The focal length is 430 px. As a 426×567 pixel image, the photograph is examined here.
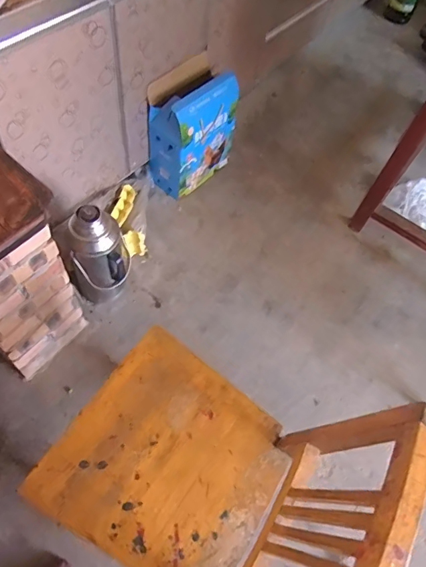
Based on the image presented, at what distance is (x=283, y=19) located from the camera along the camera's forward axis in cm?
170.5

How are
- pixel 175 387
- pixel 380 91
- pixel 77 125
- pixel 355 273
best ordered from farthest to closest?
pixel 380 91 > pixel 355 273 > pixel 77 125 > pixel 175 387

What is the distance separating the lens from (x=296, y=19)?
69.14 inches

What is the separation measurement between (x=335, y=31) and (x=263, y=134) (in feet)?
2.413

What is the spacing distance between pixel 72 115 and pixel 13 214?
503mm

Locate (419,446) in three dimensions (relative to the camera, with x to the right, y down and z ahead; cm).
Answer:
(22.5, 17.8, 46.7)

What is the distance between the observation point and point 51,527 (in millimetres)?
1067

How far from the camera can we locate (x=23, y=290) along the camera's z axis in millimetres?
989

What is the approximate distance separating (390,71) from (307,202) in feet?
3.272

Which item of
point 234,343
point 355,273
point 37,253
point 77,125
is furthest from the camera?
point 355,273

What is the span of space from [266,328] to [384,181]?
621 mm

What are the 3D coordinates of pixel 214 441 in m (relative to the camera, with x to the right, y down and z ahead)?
(0.002, 0.305, 0.827)

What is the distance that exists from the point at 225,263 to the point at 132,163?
0.467m

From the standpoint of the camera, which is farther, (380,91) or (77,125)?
(380,91)

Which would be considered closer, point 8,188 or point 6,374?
point 8,188

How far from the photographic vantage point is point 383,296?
4.860ft

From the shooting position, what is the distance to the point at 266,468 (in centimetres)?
81.2

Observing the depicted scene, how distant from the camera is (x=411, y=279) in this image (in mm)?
1512

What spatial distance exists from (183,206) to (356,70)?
114.8 centimetres

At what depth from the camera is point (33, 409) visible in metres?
1.235

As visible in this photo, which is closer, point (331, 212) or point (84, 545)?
point (84, 545)

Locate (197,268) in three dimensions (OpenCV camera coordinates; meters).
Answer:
(-0.053, -0.051, 1.445)

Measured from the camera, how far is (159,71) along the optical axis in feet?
4.313
